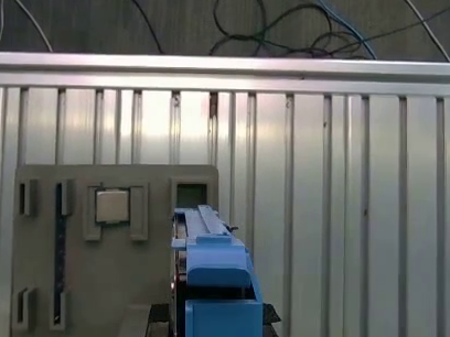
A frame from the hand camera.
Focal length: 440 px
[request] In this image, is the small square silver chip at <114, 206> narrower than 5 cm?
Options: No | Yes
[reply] Yes
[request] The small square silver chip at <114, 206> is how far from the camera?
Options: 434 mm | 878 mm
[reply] 434 mm
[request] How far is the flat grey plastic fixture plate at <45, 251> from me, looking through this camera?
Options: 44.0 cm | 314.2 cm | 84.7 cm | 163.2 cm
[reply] 44.0 cm
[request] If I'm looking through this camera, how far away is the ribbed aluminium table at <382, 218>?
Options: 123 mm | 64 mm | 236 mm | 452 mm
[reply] 452 mm
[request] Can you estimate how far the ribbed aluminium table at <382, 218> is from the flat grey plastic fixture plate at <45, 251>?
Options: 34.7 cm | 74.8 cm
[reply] 34.7 cm
